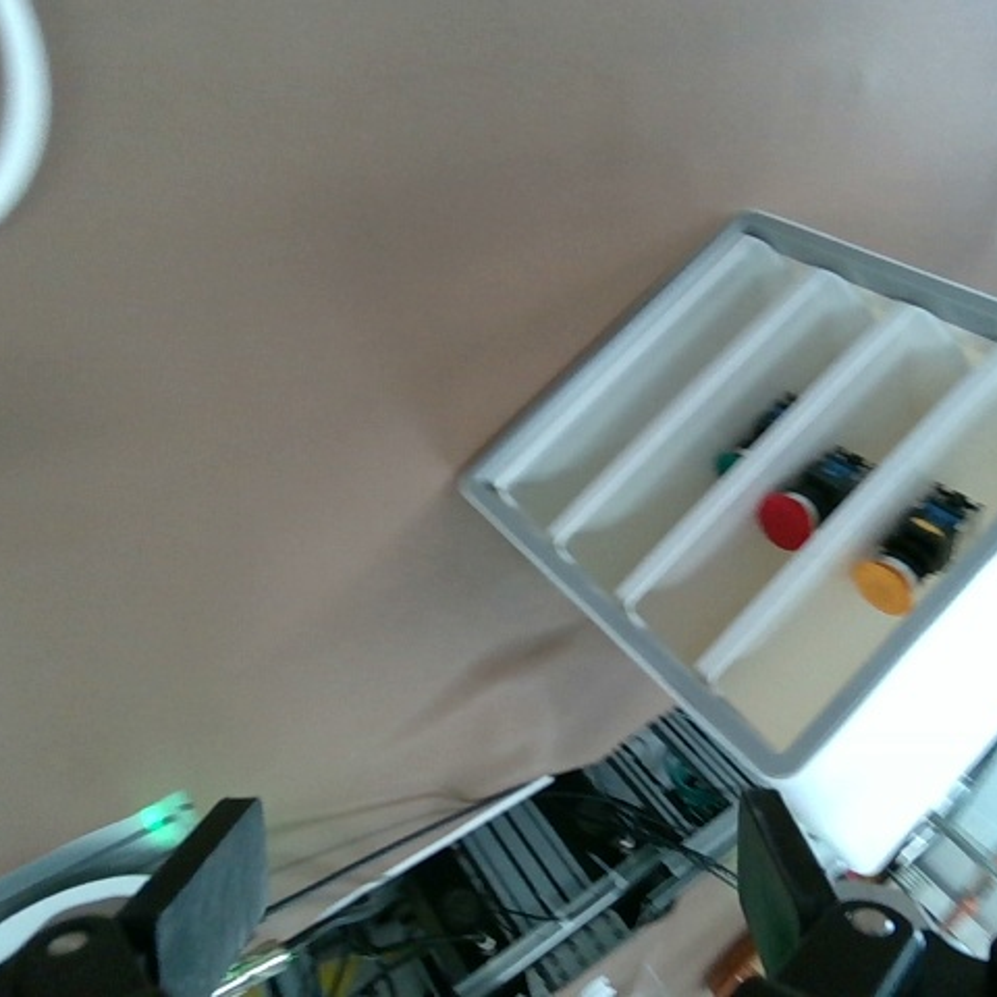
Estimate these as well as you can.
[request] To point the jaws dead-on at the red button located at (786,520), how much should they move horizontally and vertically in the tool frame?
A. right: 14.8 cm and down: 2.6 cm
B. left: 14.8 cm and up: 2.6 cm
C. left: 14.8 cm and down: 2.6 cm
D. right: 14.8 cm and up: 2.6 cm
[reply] D
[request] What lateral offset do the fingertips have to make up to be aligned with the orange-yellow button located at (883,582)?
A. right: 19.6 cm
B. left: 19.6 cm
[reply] A
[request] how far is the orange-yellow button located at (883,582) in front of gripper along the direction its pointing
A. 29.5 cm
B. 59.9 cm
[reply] A
